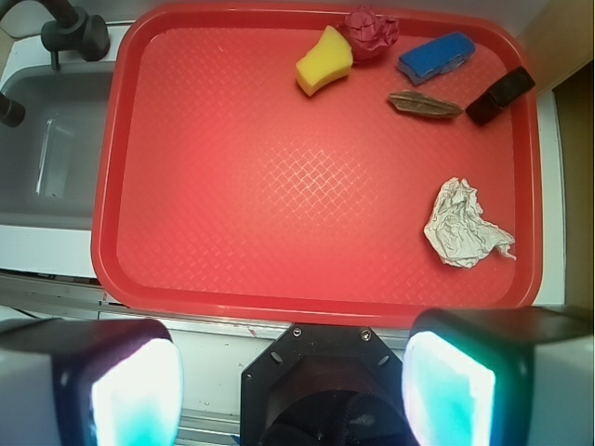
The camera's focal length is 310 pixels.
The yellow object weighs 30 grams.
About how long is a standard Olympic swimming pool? A standard Olympic swimming pool is 50 metres long.
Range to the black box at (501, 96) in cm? 24.1 centimetres
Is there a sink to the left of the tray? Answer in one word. Yes
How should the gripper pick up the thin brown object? Grip it gently across its narrow middle, as it may be brittle.
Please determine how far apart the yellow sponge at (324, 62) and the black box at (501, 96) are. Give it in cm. 15.3 centimetres
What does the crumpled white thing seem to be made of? It seems to be made of thin, wrinkled paper.
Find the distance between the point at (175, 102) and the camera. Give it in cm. 29.2 centimetres
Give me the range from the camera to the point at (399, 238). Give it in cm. 27.3 centimetres
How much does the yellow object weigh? 30 grams
